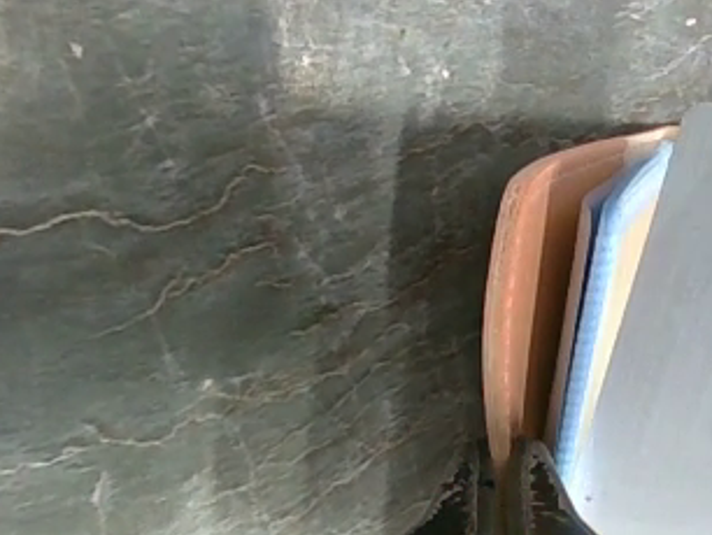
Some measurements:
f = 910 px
1. Is the spot at x=254, y=140 less than 3 inches away from where the picture was taken?
No
2. what depth is the spot at x=534, y=273 at
(Unit: inches) A rough figure will do. Answer in a sentence.
The depth is 5 inches.
3. I'm wondering how far the spot at x=527, y=308 is from the spot at x=254, y=140. (Unit: inches) A rough figure will do. Answer in a sentence.
I'd say 2 inches.
